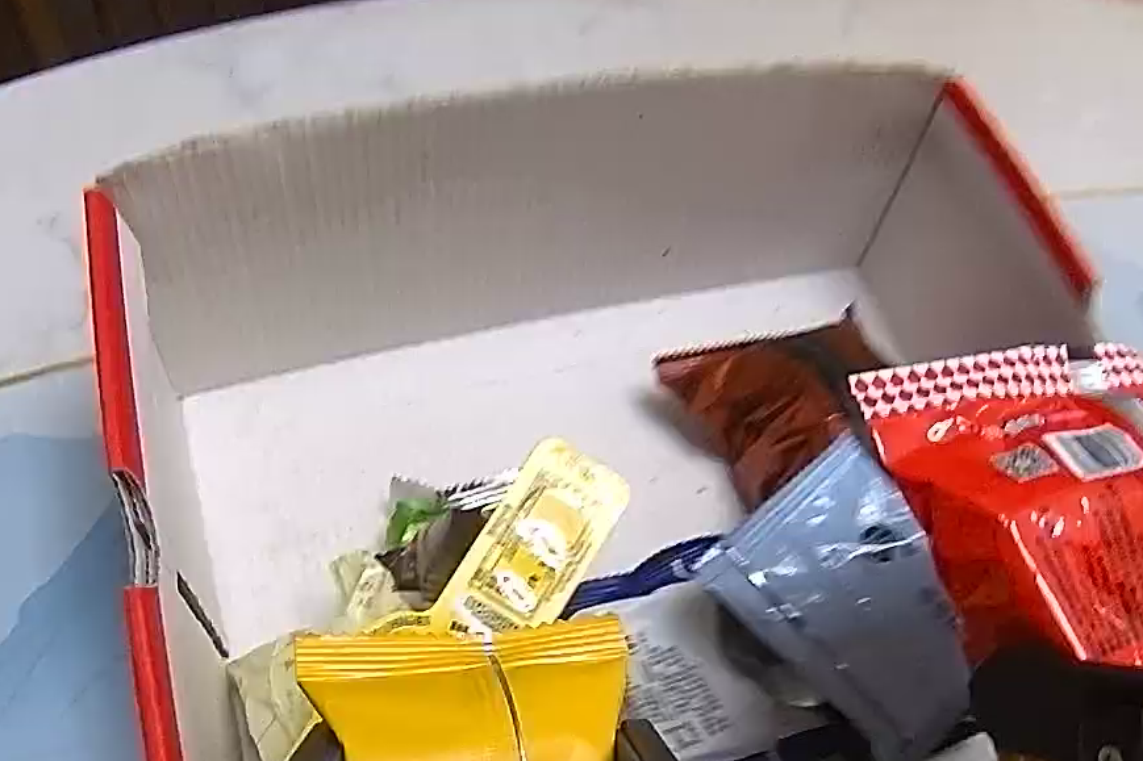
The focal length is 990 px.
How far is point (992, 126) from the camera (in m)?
0.275
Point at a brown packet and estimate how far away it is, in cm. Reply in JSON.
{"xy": [755, 413], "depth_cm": 30.2}
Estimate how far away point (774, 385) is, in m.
0.297
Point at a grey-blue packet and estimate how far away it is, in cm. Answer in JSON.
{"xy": [833, 611], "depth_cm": 26.0}
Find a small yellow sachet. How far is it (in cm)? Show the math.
Location: (533, 543)
Edge pixels: (485, 525), (578, 583)
Size in the image = sqrt((578 - 485)^2 + (583 - 525)^2) = 110 px
Actual size: about 2.6 cm
Distance = focal length * actual size / size in the image = 990 * 2.6 / 110 = 23.4 cm
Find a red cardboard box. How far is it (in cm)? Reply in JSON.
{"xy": [136, 468], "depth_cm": 21.0}
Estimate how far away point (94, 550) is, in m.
0.313
